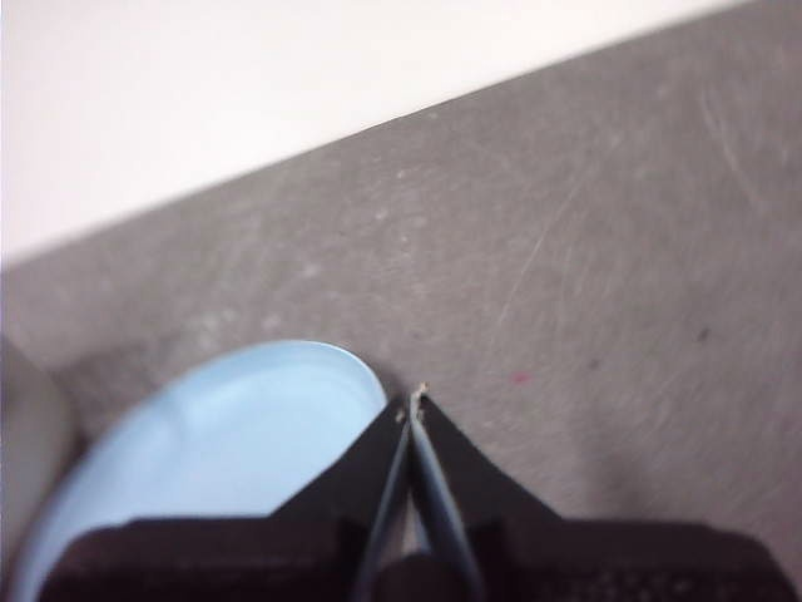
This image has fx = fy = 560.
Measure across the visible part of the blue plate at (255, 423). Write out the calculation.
Real size ≈ 19.8 cm
Opposite edges: (32, 535), (374, 374)
Apparent size = sqrt((374 - 32)^2 + (535 - 374)^2) = 378 px
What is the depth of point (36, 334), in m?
0.583
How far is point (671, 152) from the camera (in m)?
0.424
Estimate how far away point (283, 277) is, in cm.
48.7
